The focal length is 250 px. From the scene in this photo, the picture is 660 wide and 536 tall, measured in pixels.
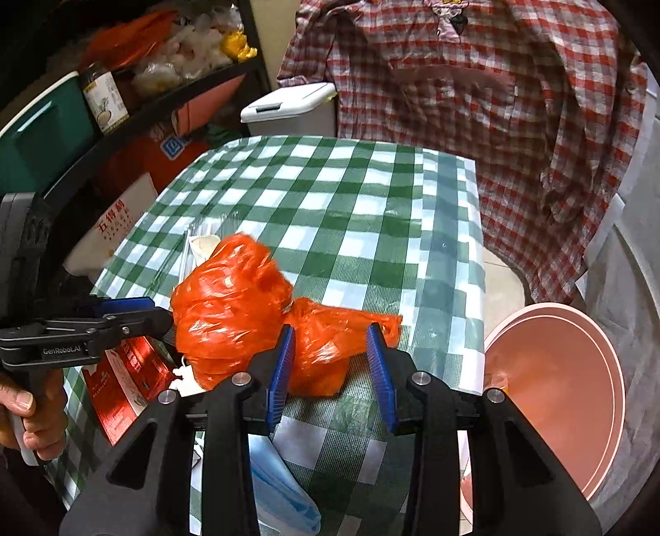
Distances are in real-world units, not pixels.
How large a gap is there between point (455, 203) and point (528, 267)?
411mm

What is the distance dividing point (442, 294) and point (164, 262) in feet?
0.970

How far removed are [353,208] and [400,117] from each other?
0.500 metres

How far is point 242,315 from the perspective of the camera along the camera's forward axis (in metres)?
0.119

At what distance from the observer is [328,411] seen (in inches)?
5.88

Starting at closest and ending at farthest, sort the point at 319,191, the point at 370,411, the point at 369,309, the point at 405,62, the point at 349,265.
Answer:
1. the point at 370,411
2. the point at 369,309
3. the point at 349,265
4. the point at 319,191
5. the point at 405,62

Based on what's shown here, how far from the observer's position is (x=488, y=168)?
18.65 inches

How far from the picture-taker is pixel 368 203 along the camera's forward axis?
26.5 centimetres

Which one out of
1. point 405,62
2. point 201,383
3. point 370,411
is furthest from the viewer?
point 405,62

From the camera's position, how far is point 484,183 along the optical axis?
0.505m

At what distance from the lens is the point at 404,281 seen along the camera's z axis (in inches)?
7.88

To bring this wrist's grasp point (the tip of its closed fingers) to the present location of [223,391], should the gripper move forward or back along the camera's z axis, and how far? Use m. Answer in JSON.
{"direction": "back", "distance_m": 0.061}

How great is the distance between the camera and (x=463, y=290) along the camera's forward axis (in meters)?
0.187

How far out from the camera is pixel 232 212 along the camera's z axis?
0.289 meters

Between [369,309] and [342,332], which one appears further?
[369,309]

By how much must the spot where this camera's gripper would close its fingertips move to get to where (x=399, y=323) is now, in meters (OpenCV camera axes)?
(0.040, -0.005, 0.015)

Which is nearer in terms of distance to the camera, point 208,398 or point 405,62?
point 208,398

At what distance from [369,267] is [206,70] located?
717 mm

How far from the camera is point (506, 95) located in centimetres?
30.0

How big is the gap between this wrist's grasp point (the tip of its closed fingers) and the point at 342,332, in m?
0.007

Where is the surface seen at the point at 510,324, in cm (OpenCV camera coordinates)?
(17.6, 5.3, 19.7)

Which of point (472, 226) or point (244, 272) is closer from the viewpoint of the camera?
point (244, 272)

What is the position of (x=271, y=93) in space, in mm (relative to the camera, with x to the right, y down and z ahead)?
(-160, -485, 560)

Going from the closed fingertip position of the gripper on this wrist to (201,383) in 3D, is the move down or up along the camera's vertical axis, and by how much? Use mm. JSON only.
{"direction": "down", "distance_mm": 24}

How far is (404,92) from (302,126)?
276 millimetres

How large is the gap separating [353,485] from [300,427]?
0.054 m

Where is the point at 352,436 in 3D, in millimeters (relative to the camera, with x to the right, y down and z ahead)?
(14, 106, 136)
